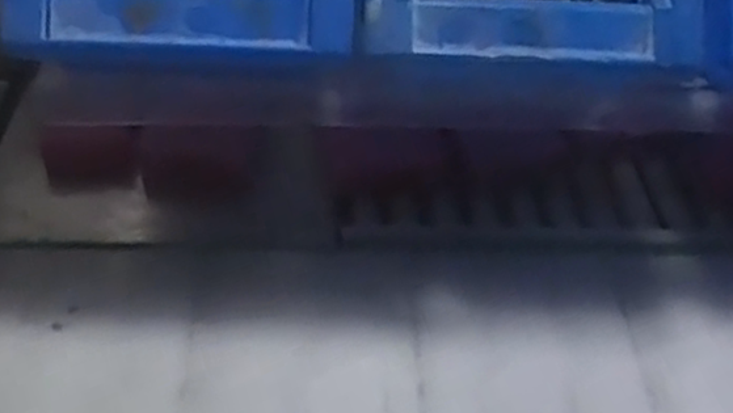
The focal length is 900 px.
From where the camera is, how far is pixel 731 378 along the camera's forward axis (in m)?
0.384

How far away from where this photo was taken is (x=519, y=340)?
1.295 feet

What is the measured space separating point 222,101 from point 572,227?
19.8cm

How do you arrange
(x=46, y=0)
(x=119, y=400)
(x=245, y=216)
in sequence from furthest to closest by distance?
(x=245, y=216), (x=119, y=400), (x=46, y=0)

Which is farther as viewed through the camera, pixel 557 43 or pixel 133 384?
pixel 133 384

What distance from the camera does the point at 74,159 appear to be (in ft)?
1.530

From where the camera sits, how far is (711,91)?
367 millimetres

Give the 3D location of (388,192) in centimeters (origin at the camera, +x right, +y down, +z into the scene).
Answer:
(1.2, -0.8, 46.1)

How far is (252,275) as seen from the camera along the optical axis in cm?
41.6

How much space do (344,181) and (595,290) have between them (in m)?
0.134

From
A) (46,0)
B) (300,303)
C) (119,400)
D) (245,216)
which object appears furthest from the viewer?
(245,216)

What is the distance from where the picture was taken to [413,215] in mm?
462

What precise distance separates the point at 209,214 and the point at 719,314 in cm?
24.4

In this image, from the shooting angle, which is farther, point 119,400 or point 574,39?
point 119,400

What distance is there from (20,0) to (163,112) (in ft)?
0.242

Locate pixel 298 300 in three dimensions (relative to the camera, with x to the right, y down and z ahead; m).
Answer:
(-0.030, 0.041, 0.406)

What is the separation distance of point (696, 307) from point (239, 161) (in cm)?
22.9

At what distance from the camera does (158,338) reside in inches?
15.23

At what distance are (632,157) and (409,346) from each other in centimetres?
18.9

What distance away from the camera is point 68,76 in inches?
14.01

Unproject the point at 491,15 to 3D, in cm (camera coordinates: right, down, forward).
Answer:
(4.5, -6.9, 32.0)

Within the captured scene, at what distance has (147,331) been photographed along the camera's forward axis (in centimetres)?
38.9

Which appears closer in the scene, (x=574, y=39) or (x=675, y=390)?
(x=574, y=39)
